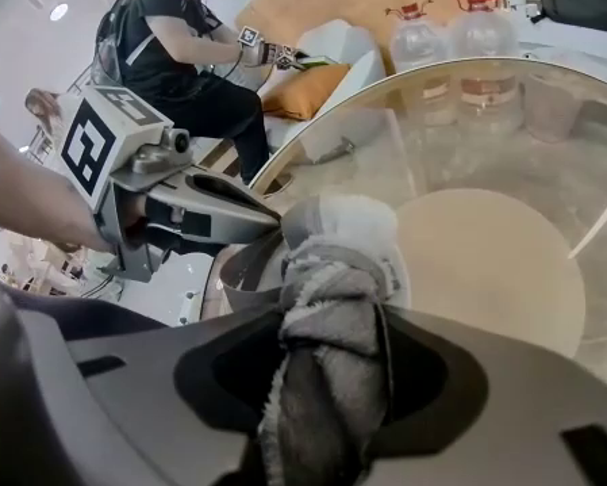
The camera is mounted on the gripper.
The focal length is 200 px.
Distance (the bunched grey cloth at (323, 318), the spot at pixel (311, 370)) = 2.2 cm.
extra camera distance the plate at (346, 222) compared to the bunched grey cloth at (323, 318) = 2.5 cm.
less depth (the spot at pixel (299, 303) vs the spot at pixel (380, 111)) = The spot at pixel (299, 303).
camera depth of the spot at pixel (280, 192) = 34.1 cm.
spatial distance the spot at pixel (152, 123) to the plate at (346, 222) = 17.1 cm.
